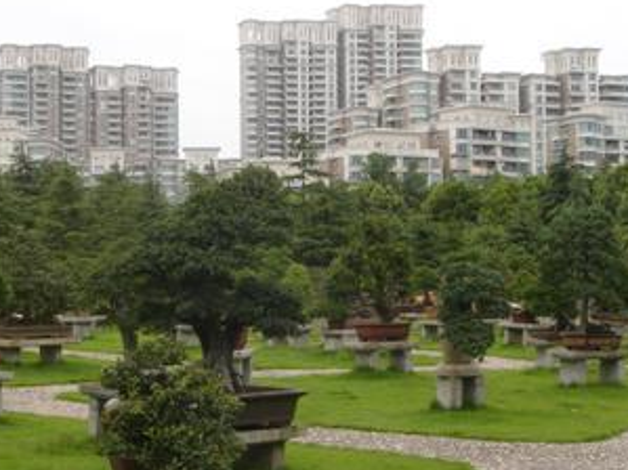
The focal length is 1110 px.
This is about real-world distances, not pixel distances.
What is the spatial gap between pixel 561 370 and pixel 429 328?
529 inches

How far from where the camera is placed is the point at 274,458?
491 inches

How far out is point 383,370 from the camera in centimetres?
2580

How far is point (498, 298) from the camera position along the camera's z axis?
19.2 meters

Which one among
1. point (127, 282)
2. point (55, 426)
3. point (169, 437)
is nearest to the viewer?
point (169, 437)

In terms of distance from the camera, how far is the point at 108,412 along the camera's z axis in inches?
336

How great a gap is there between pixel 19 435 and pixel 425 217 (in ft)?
114

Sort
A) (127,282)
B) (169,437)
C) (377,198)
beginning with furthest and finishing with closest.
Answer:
(377,198), (127,282), (169,437)

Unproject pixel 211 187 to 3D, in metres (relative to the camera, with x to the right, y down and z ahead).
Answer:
(-1.35, -0.62, 14.55)

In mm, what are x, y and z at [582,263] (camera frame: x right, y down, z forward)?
(5711, 614, 23954)

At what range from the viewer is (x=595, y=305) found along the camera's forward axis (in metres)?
28.5

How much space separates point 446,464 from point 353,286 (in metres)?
14.1

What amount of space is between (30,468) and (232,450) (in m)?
4.96

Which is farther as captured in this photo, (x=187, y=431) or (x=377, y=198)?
(x=377, y=198)

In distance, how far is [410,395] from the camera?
21231mm

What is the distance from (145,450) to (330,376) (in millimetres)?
16734

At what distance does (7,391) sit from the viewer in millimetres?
21016

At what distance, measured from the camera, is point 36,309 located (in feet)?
86.4

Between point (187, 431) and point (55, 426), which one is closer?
point (187, 431)

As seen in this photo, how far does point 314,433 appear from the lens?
16.4 metres

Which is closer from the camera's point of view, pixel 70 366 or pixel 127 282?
pixel 127 282

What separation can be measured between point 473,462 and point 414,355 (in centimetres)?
1619

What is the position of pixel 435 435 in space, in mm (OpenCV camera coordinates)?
(1780, 2939, 16271)
